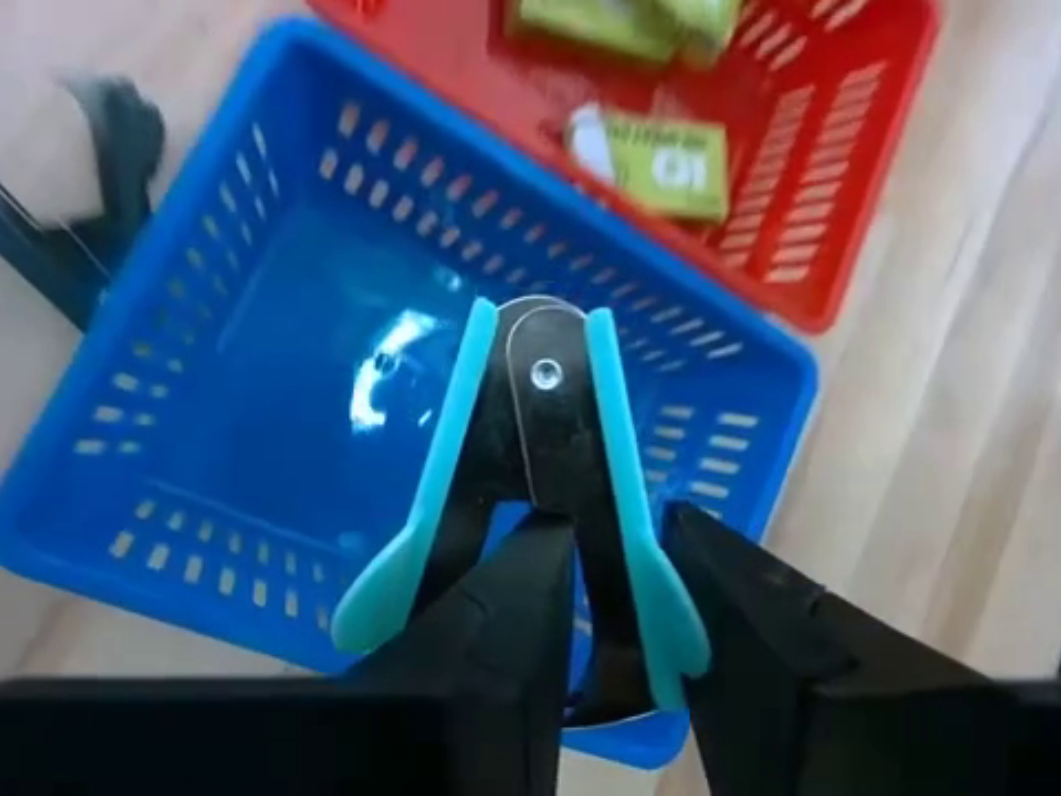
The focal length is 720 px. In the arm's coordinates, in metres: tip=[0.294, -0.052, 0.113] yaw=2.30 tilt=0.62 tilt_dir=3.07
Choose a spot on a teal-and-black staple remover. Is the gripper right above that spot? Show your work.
Teal-and-black staple remover: pixel (547, 478)
Where the gripper would land: (398, 491)
Offset right in the image ≈ -0.015 m (measured in the arm's xy plane; from this camera angle, the point appears right of the landing spot)
Offset up in the image ≈ 0.008 m
Image right, in the arm's axes = (cos(yaw), sin(yaw)) = (cos(2.30), sin(2.30)) = (-0.666, 0.746)
Image up, in the arm's axes = (-sin(yaw), cos(yaw)) = (-0.746, -0.666)
Move = offset right · image right + offset up · image up = -0.015 · (-0.666, 0.746) + 0.008 · (-0.746, -0.666) = (0.004, -0.017) m
Target = tip + move = (0.294, -0.052) + (0.004, -0.017) = (0.298, -0.069) m
Distance to move = √(0.004² + (-0.017)²) = 0.017 m
Lined up (within 0.02 m)? 0.017 < 0.02, so yes
